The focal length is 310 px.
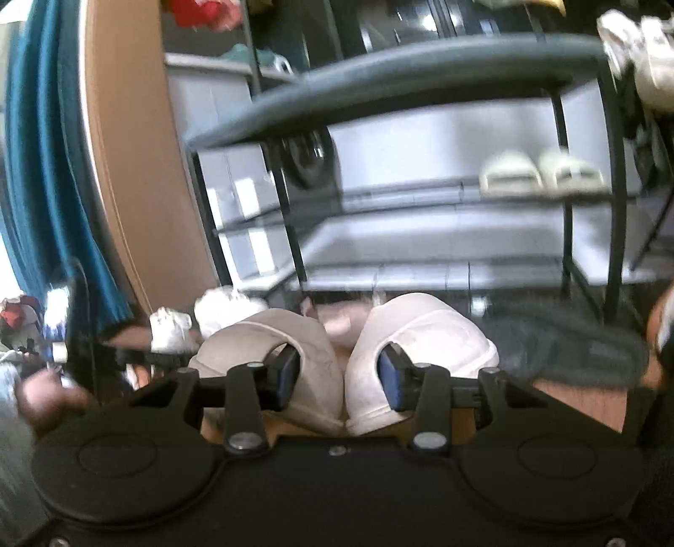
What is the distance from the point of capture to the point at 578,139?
1.238 m

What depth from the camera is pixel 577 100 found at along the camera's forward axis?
3.754 feet

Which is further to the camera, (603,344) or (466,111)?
(466,111)

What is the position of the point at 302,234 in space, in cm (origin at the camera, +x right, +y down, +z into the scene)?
(-18.9, -22.6, 161.8)

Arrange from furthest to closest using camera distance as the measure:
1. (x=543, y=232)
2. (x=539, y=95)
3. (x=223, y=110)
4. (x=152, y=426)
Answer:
1. (x=223, y=110)
2. (x=543, y=232)
3. (x=539, y=95)
4. (x=152, y=426)

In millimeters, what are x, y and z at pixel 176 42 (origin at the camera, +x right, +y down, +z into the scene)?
(-796, -1153, 1058)

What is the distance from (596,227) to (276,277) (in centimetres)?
125.1

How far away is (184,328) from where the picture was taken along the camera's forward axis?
490 mm

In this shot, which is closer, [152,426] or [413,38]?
[152,426]

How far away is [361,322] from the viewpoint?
1.483ft

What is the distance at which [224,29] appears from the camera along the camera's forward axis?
4.002 feet

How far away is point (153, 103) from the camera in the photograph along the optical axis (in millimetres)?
792

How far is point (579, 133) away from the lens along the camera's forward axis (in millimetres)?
1222

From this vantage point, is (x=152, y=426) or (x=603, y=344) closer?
(x=152, y=426)

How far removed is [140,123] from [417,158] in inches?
57.13

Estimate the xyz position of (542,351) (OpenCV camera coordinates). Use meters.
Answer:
(0.252, 0.092, 0.324)

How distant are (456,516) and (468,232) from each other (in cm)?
122.7

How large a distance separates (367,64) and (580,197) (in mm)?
360

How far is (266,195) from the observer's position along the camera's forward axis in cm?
104.9

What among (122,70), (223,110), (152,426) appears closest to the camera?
(152,426)

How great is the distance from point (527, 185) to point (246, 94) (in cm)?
136.3

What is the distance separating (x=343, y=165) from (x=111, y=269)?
1.495 m

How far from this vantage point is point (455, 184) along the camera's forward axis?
0.652 metres
